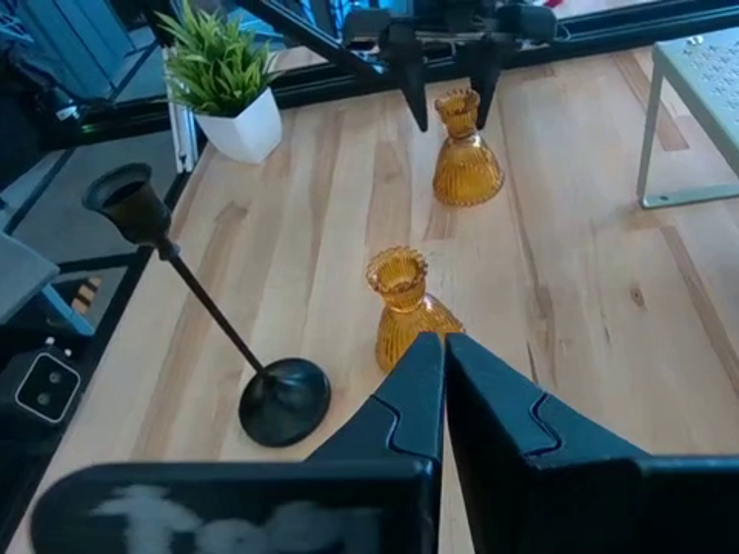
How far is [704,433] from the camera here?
0.285 metres

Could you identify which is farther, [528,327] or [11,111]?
[11,111]

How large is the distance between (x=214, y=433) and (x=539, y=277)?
274mm

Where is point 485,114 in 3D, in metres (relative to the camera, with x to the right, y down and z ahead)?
(0.105, -0.146, 0.444)

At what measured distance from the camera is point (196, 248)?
0.525 m

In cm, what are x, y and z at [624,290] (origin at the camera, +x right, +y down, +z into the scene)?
(19.2, 1.0, 36.3)

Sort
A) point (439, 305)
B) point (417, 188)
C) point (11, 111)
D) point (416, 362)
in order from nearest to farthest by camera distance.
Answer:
1. point (416, 362)
2. point (439, 305)
3. point (417, 188)
4. point (11, 111)

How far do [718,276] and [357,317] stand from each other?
0.904 feet

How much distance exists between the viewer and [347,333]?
1.328 ft

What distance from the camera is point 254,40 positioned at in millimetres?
543

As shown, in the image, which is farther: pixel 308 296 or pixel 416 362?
pixel 308 296

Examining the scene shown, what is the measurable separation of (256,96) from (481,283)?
1.090 ft

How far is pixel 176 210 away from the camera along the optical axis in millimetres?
583

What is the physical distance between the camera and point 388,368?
0.364m

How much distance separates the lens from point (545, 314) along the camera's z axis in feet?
1.206

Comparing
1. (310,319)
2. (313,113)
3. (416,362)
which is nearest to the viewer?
(416,362)

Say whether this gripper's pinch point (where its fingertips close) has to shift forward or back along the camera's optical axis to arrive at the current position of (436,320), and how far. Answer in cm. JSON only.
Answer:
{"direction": "forward", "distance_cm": 23.7}

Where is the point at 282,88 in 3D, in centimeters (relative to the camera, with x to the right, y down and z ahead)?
(-11.5, -25.3, 67.9)

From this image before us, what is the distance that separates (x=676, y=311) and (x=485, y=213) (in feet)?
0.590

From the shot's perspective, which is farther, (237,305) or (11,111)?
(11,111)

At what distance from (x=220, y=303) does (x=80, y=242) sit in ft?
6.726

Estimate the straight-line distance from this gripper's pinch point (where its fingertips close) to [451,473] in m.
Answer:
0.231

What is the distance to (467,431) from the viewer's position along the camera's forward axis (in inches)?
3.33

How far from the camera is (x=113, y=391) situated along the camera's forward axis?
1.396ft

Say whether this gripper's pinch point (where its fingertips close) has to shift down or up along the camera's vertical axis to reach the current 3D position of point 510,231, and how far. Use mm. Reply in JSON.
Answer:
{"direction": "up", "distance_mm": 58}

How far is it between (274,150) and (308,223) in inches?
6.30

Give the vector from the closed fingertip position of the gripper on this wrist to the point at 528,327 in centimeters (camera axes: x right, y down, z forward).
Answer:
(10.0, 1.9, 25.6)
